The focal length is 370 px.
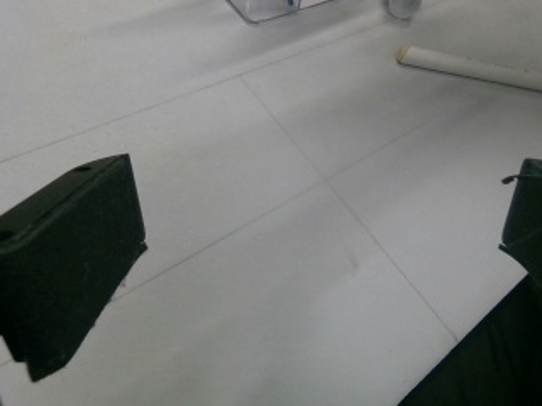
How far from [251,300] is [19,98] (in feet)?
0.556

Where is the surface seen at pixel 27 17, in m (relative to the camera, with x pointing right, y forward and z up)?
(-0.153, 0.241, 0.117)

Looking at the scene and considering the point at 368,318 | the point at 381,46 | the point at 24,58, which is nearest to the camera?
the point at 368,318

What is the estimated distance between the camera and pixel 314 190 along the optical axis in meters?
0.205

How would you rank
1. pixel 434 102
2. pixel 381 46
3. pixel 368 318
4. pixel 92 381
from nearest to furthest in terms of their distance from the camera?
pixel 92 381 < pixel 368 318 < pixel 434 102 < pixel 381 46

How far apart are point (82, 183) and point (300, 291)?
4.90 inches

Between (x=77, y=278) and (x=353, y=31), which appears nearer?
(x=77, y=278)

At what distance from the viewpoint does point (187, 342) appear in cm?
16.0

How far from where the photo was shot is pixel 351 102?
241mm

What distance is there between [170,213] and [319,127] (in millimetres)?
104

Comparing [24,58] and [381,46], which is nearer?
[24,58]

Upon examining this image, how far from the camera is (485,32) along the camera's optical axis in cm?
30.0

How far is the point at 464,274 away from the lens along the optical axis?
0.627 feet

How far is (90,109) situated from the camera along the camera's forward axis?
0.698 feet

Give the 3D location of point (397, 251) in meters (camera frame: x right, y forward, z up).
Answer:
(0.068, 0.193, -0.026)

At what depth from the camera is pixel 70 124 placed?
206 millimetres

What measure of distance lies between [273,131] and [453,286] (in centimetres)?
13.3

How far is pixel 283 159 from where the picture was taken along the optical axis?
0.212m

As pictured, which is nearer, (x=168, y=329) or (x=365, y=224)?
(x=168, y=329)

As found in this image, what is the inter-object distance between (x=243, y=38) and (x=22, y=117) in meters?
0.143

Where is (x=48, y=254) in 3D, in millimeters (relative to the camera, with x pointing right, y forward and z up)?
(-37, 63, -9)

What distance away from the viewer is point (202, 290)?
0.563ft

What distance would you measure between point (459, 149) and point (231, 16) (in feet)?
0.612
